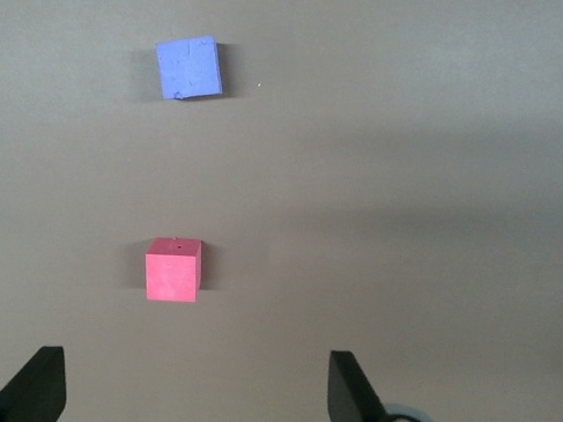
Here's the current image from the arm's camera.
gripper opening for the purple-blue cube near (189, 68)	6 cm.
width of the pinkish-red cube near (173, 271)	7 cm.
